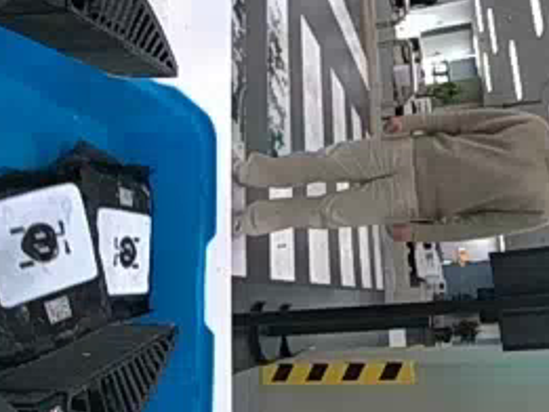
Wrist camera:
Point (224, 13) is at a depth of 0.68 m.
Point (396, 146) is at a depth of 1.97 m.
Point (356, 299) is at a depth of 4.76 m.
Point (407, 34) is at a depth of 6.99 m.
